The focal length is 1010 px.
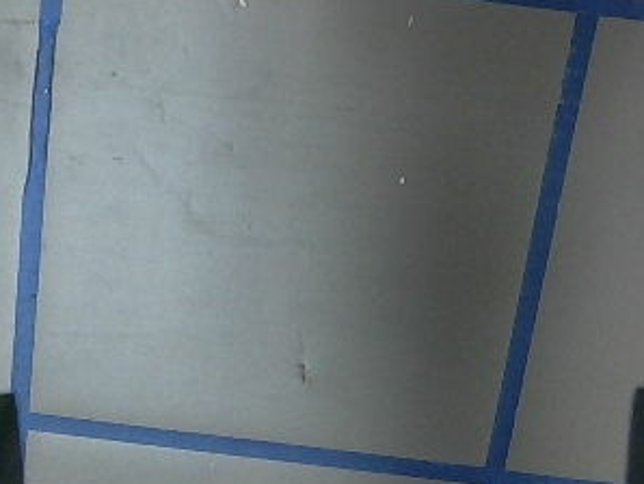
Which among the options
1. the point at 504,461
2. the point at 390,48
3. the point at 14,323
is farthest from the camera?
the point at 504,461

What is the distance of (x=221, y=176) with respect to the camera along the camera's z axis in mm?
467

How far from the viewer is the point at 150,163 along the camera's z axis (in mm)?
463

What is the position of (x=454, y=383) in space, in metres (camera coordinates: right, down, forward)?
(0.064, 0.069, 0.506)

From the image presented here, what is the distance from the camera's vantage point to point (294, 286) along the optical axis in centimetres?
48.6

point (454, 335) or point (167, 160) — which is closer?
point (167, 160)

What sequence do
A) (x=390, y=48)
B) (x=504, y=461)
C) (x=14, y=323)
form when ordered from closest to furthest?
(x=390, y=48) → (x=14, y=323) → (x=504, y=461)

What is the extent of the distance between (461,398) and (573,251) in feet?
0.297

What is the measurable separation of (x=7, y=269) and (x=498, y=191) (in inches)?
9.23

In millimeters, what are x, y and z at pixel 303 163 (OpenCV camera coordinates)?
(-9, -37, 467)

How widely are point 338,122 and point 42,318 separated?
172mm

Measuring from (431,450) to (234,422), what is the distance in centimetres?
9.9

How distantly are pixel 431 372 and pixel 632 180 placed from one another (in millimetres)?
131

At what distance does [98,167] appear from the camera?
0.462 metres

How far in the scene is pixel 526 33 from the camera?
45.2cm

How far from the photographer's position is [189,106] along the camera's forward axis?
45.5 cm

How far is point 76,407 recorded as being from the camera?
501mm

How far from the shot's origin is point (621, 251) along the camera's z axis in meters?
0.487

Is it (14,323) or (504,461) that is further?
(504,461)

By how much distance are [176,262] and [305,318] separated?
68 mm

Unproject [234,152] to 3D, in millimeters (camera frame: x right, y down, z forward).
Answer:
(-40, -41, 463)

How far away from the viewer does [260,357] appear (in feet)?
1.630

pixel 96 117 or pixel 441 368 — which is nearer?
pixel 96 117
